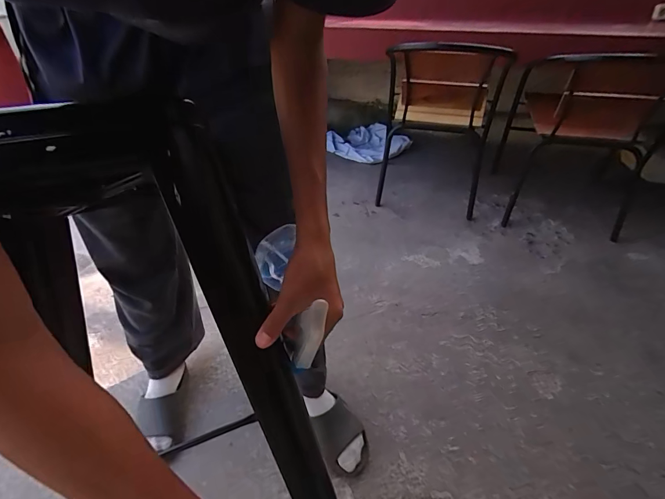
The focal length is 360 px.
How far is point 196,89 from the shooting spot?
0.489 m

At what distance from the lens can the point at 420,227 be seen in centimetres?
157.1

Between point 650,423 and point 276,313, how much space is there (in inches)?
39.04

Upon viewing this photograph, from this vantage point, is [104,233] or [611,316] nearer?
[104,233]

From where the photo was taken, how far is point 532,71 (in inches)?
58.17

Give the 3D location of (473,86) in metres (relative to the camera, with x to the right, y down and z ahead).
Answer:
(0.514, -0.595, 1.293)

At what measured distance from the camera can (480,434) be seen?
2.866ft

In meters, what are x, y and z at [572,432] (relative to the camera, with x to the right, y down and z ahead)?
(0.588, 0.448, 0.870)

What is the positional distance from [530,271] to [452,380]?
22.87 inches

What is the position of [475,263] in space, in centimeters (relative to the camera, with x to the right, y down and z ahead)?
(55.9, 5.3, 138.9)

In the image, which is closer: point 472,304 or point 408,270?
point 472,304

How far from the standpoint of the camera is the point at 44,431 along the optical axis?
0.233 metres

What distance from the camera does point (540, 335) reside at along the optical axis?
106.8cm

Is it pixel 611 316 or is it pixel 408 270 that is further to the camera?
pixel 408 270

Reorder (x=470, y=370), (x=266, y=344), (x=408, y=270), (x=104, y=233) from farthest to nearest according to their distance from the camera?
(x=408, y=270) → (x=470, y=370) → (x=104, y=233) → (x=266, y=344)

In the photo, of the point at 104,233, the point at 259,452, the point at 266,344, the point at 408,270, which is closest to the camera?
the point at 266,344

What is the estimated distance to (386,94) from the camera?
2348 mm

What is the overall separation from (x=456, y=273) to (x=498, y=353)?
37.4 centimetres

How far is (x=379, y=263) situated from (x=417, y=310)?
0.280 meters

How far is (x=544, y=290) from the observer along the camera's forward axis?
3.948ft

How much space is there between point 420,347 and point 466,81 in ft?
3.189

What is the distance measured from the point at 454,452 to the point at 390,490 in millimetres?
175

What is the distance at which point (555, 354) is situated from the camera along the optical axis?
104.7 cm
